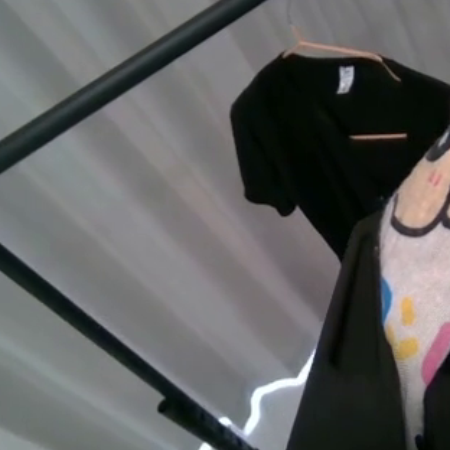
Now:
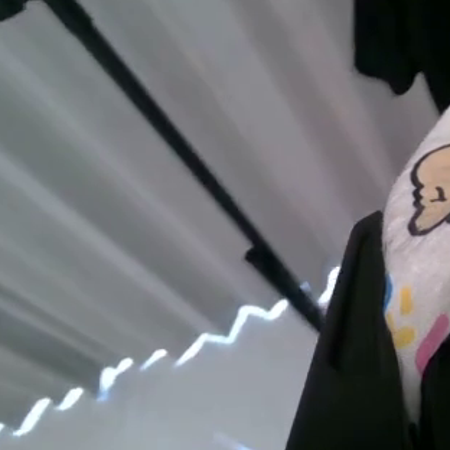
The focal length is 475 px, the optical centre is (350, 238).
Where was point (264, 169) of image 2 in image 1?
[166, 313]
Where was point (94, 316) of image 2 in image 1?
out of view
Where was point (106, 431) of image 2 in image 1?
out of view
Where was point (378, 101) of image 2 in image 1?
[267, 225]
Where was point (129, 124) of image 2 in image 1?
[17, 299]
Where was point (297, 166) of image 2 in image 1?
[199, 303]
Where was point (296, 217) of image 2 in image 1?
[206, 352]
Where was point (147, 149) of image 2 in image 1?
[40, 319]
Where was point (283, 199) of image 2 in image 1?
[190, 338]
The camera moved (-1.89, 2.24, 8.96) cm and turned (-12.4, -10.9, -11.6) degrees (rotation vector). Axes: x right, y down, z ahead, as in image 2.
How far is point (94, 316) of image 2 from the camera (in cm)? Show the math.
In image 1: out of view, so can't triangulate
Estimated depth ~ 142.0 cm
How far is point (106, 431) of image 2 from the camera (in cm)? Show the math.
In image 1: out of view, so can't triangulate
Estimated depth ~ 147.1 cm
